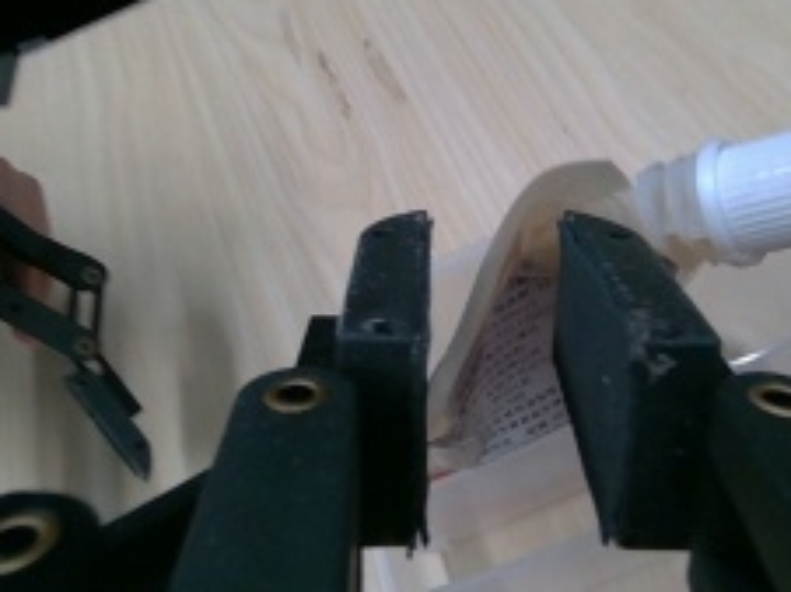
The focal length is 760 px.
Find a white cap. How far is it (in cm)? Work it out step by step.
Pixel: (771, 183)
Endpoints: (764, 139), (785, 245)
Span in the image = √((785 - 764)² + (245 - 139)²) = 108 px
Physical span ≈ 1.6 cm
Distance = focal length × physical span / span in the image = 760 × 1.6 / 108 = 11.3 cm
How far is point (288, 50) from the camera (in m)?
0.397
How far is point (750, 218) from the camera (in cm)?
10.9
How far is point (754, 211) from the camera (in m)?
0.109
